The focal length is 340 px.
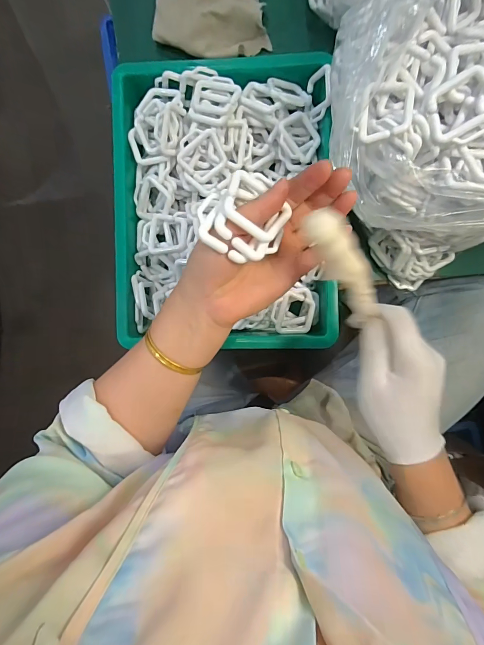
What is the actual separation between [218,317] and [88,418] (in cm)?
13.9

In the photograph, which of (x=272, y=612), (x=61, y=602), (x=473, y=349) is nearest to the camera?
(x=61, y=602)

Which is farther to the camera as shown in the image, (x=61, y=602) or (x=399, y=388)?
(x=399, y=388)

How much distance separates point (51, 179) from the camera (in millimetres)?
1337

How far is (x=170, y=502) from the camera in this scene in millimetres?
204

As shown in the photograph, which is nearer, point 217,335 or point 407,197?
point 217,335

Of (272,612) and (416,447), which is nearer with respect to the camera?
(272,612)

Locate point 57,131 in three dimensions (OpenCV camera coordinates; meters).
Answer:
(-0.727, -0.751, 1.324)

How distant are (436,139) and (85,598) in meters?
0.401

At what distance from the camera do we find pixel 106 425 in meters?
0.288

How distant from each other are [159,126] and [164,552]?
0.407 meters

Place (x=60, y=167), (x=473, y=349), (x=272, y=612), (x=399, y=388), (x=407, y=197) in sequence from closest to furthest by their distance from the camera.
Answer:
1. (x=272, y=612)
2. (x=399, y=388)
3. (x=407, y=197)
4. (x=473, y=349)
5. (x=60, y=167)

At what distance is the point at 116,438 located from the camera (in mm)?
291

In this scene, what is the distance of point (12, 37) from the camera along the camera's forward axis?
1.436 m

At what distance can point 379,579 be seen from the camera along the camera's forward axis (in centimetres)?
20.3

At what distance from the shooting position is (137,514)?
0.195 m

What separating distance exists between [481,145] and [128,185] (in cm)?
38.3

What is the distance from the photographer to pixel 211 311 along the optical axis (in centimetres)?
27.3

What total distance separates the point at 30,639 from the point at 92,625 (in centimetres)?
2.4

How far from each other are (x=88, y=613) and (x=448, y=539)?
27.9cm

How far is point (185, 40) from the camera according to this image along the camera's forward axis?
0.465 m

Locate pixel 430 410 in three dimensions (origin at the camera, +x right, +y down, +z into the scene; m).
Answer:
(0.153, 0.071, 0.273)

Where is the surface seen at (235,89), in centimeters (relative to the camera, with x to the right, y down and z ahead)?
(-0.7, -26.9, 38.9)
